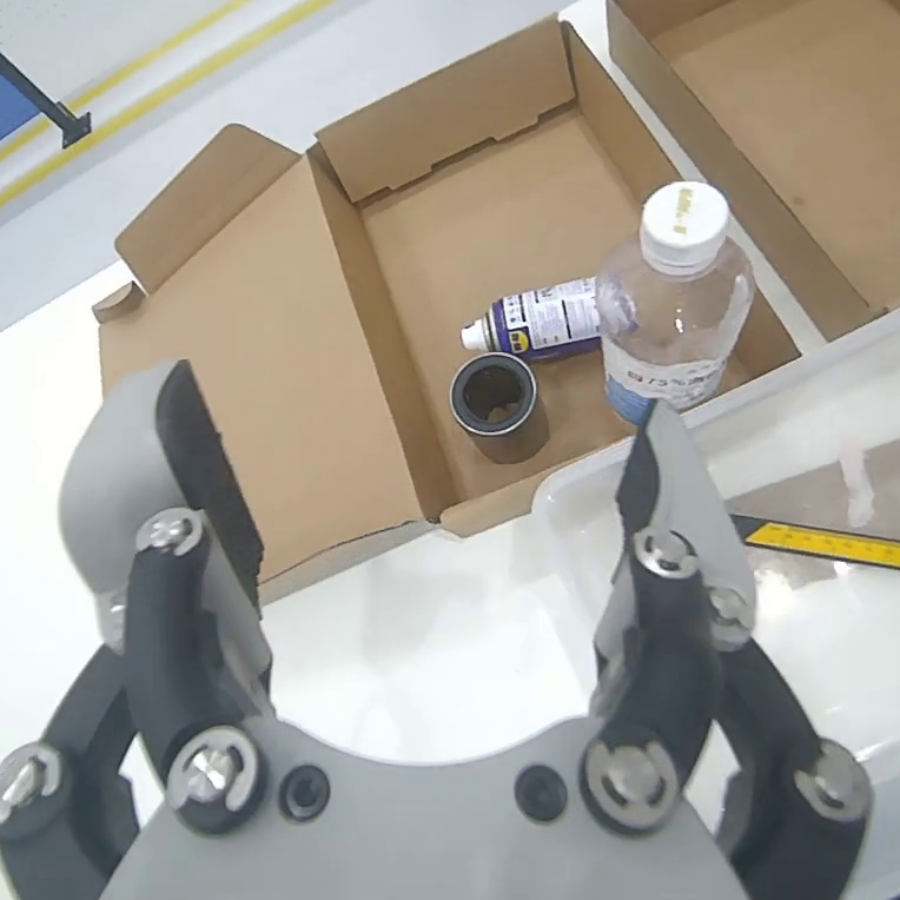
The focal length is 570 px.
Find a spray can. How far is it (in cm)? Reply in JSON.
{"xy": [541, 324], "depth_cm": 35.8}
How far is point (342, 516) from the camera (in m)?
0.34
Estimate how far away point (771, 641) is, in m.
0.30
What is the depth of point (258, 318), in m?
0.43
